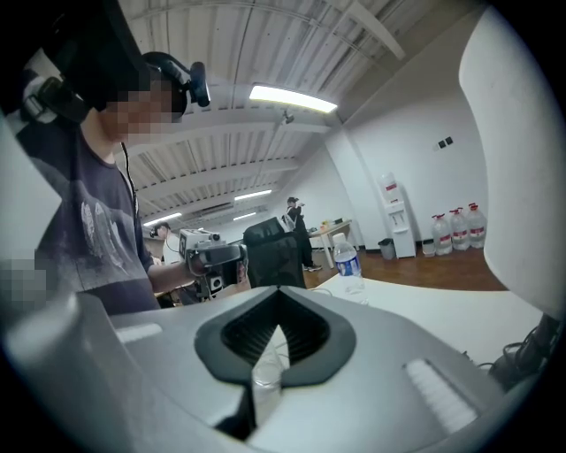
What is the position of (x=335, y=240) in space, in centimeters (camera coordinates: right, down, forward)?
(15.0, 4.9, 34.9)

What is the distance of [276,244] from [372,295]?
0.733 metres

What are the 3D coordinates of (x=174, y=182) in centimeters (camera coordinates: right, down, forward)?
(-252.1, -93.8, 261.0)

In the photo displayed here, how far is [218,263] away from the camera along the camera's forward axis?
21.7 cm

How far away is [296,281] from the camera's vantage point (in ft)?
2.947

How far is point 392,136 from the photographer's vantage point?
1.488 m

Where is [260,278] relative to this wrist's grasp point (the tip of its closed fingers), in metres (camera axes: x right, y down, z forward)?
(-0.152, 0.384, 0.880)

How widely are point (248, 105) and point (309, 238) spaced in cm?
261.5

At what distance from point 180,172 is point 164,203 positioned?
1.695m

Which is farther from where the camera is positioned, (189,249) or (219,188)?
(219,188)

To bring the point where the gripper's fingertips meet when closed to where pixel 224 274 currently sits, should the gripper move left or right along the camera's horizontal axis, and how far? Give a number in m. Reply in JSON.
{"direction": "left", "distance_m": 0.117}

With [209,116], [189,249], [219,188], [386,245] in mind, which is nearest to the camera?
[189,249]

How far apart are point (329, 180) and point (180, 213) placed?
4.480m

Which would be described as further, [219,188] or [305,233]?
[219,188]

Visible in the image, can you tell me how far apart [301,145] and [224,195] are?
302.0 cm

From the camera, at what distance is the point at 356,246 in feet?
8.944

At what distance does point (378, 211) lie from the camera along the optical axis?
6.469 feet

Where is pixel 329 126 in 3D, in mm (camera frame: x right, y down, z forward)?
(975, -1933, 2255)

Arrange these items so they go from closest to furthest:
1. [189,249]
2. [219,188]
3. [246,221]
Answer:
[189,249], [219,188], [246,221]

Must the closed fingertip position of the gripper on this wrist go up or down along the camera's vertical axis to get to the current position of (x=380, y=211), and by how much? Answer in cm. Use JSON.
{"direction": "up", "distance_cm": 22.7}

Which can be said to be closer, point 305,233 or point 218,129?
point 218,129

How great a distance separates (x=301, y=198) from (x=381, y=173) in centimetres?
247.7

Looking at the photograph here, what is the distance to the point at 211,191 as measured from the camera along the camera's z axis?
400.6 centimetres

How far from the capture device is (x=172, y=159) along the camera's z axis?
2078mm

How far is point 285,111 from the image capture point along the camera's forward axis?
5.048 ft

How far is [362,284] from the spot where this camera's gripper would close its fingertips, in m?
0.341

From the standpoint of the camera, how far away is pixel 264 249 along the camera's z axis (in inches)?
39.97
